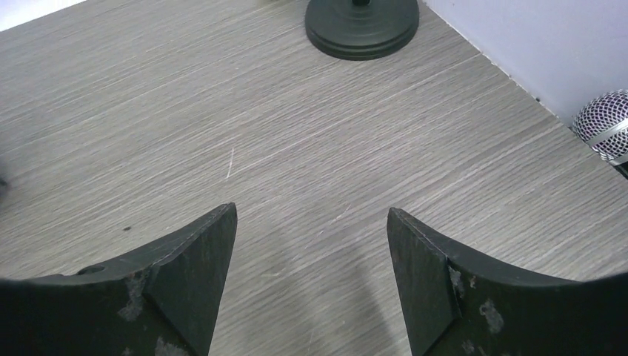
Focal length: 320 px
### From the viewpoint of this shot, is point <317, 178> under 200 mm away? (Y/N)
N

### What's the camera's distance to point <166, 36>? [millimetres]
The camera is 339 mm from point <166, 36>.

### Range to point <441, 225>? [millimetres]
Somewhere near 213 mm.

